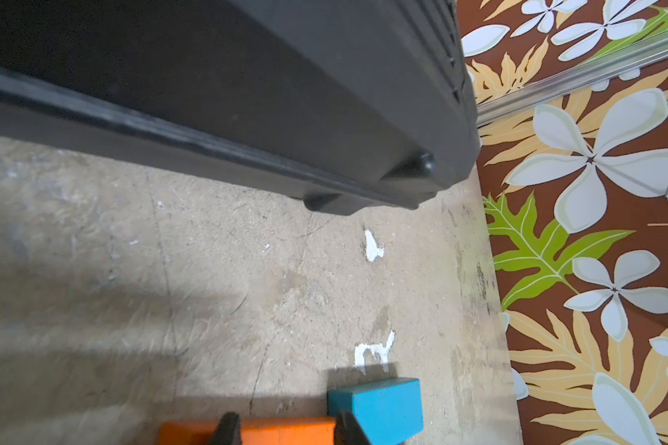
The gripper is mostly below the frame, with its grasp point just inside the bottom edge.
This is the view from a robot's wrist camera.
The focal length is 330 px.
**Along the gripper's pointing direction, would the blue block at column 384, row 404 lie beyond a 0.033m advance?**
yes

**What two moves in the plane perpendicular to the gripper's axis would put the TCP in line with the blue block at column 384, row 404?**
Move 4.9cm to the right and 6.3cm down.

